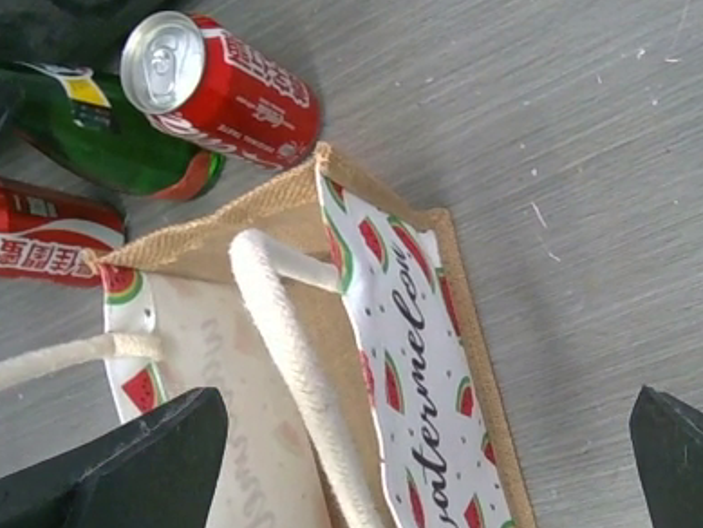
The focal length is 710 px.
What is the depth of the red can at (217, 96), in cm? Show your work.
Actual span ~ 6.0 cm
Opposite edges: (189, 138), (252, 47)
Span in the image = sqrt((252 - 189)**2 + (138 - 47)**2) = 111 px
Distance from the camera = focal length * actual span / span in the image = 710 * 6.0 / 111 = 38.4 cm
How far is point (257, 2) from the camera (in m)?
0.484
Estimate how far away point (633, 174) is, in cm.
39.1
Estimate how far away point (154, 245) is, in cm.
32.5
